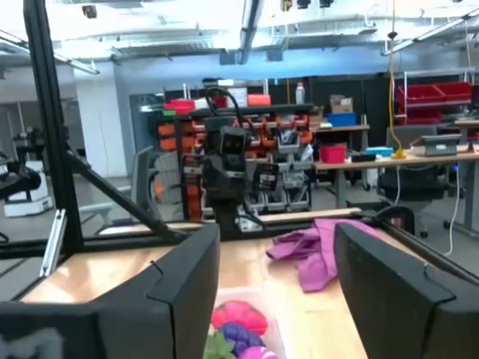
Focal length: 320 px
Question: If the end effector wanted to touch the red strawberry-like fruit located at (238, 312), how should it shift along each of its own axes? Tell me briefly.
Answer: Should be 19 millimeters to the left, 232 millimeters down and 215 millimeters forward.

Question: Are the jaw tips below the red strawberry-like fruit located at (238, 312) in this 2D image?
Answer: No.

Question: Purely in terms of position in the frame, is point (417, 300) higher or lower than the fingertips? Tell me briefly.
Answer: In the frame, point (417, 300) appears lower than the fingertips.

